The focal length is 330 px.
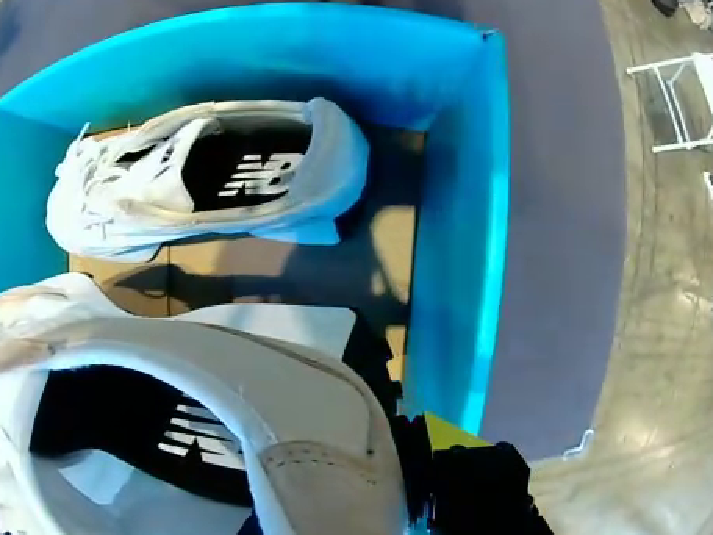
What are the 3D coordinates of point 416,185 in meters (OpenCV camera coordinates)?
(0.047, -0.066, 0.257)

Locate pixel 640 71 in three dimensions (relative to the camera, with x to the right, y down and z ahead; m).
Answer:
(1.375, -1.049, 0.973)

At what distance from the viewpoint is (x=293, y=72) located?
0.18 meters

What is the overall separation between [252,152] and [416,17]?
13.9 centimetres

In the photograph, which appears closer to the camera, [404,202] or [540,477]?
[404,202]

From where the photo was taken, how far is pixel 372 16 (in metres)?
0.12

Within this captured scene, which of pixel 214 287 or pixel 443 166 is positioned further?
pixel 214 287

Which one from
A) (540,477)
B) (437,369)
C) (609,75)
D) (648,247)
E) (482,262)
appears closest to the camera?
(482,262)

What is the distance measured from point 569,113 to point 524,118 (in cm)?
6.1

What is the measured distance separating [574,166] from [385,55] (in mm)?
229

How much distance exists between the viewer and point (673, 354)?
3.709 ft

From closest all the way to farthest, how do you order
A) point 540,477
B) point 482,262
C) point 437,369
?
point 482,262 → point 437,369 → point 540,477

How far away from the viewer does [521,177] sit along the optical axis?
0.26 meters

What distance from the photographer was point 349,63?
0.16 m

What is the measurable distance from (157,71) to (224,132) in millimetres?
72

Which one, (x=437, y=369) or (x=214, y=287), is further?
(x=214, y=287)

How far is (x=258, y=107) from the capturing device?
0.17m

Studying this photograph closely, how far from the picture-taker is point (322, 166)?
144 millimetres

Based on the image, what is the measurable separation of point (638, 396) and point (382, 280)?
178.9cm

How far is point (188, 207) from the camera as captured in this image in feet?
0.51

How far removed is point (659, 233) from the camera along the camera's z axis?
1072 millimetres

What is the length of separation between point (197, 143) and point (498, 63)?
6.22 inches

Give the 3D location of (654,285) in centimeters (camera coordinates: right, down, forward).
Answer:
(139.7, 6.0, 109.1)
